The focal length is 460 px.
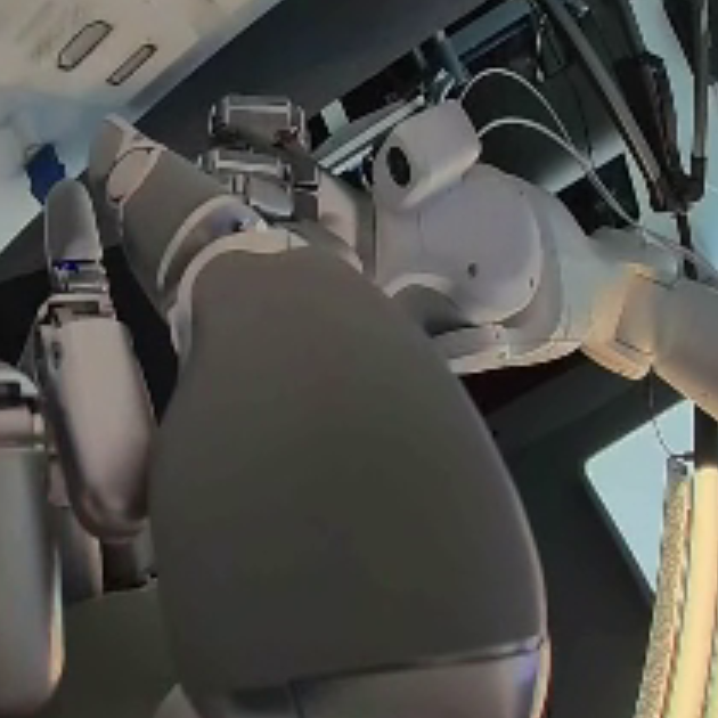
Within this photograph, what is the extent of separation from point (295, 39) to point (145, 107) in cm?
12.4

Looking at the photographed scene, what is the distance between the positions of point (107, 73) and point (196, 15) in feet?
0.141

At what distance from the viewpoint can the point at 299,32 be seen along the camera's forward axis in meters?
0.288

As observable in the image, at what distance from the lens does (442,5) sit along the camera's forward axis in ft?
1.496

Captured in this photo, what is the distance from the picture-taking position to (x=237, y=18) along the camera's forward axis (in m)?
0.205

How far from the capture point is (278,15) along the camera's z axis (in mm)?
240

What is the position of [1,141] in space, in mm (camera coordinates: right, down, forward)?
(-149, -78, 147)

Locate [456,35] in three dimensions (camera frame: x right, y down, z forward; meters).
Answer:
(0.325, -0.707, 1.221)

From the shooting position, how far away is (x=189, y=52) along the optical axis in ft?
0.664

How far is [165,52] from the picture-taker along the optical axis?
0.171 metres

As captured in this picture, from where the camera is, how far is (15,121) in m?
0.143

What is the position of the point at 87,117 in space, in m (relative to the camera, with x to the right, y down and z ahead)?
(-0.129, -0.098, 0.187)

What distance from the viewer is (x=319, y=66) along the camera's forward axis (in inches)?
15.58

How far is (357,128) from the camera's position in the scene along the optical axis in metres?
1.553
